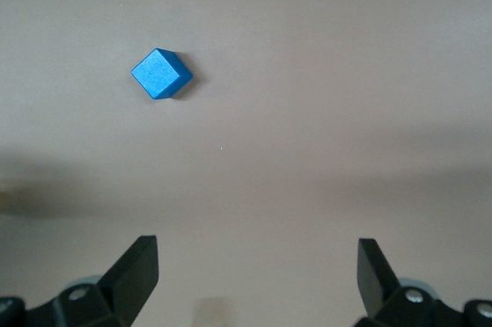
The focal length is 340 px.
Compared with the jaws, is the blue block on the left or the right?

left

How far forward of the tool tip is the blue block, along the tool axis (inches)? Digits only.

11.2

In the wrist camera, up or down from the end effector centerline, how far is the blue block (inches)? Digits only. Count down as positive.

-3.5

